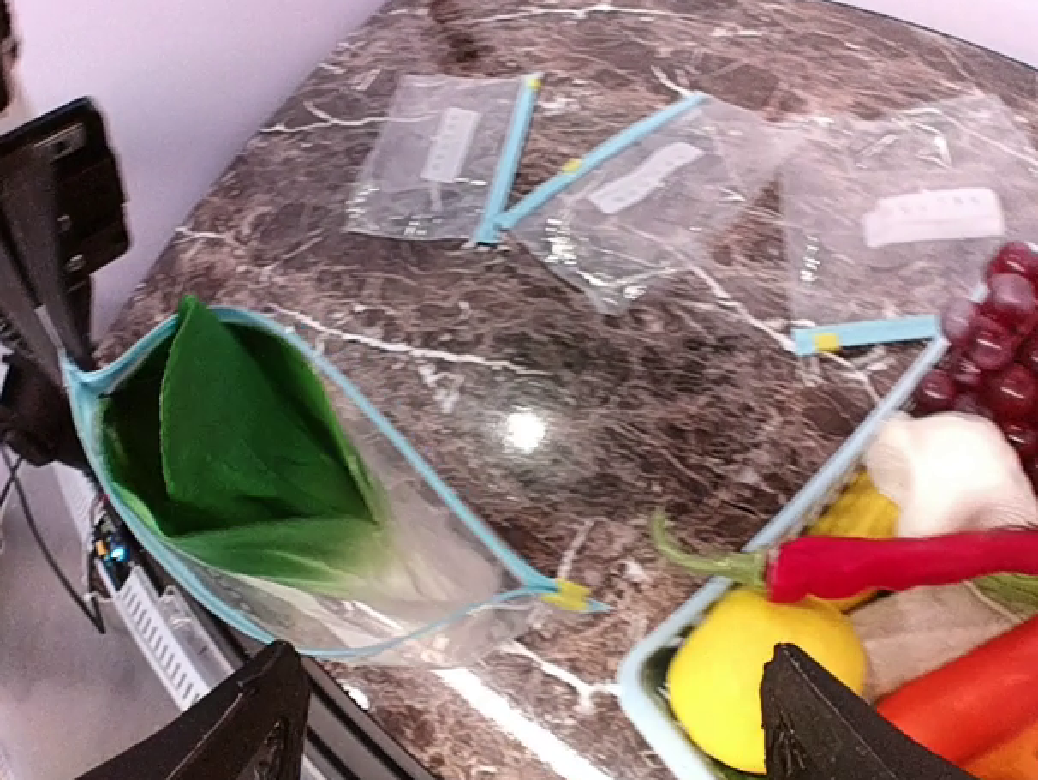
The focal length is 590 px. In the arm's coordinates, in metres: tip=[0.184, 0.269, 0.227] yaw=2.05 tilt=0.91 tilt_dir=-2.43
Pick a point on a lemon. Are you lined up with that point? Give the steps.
Lemon: at (713, 679)
Going straight down, the gripper lands at: (634, 657)
Gap right in the image ≈ 0.031 m
Gap up in the image ≈ -0.009 m
Image right, in the arm's axes = (cos(yaw), sin(yaw)) = (cos(2.05), sin(2.05)) = (-0.461, 0.887)
Image up, in the arm's axes = (-sin(yaw), cos(yaw)) = (-0.887, -0.461)
Move = gap right · image right + gap up · image up = 0.031 · (-0.461, 0.887) + (-0.009) · (-0.887, -0.461) = (-0.006, 0.032) m
New position = tip + move = (0.184, 0.269) + (-0.006, 0.032) = (0.178, 0.301) m
Distance to move = √((-0.006)² + 0.032²) = 0.033 m
Lined up (within 0.02 m)? 0.033 ≥ 0.02, so no
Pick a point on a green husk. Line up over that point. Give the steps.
Green husk: at (226, 444)
Going straight down, the gripper lands at: (634, 657)
Gap right in the image ≈ -0.089 m
Gap up in the image ≈ 0.054 m
Image right, in the arm's axes = (cos(yaw), sin(yaw)) = (cos(2.05), sin(2.05)) = (-0.461, 0.887)
Image up, in the arm's axes = (-sin(yaw), cos(yaw)) = (-0.887, -0.461)
Move = gap right · image right + gap up · image up = -0.089 · (-0.461, 0.887) + 0.054 · (-0.887, -0.461) = (-0.007, -0.104) m
New position = tip + move = (0.184, 0.269) + (-0.007, -0.104) = (0.177, 0.165) m
Distance to move = √((-0.007)² + (-0.104)²) = 0.104 m
Lined up before moving (within 0.02 m)? 0.104 ≥ 0.02, so no
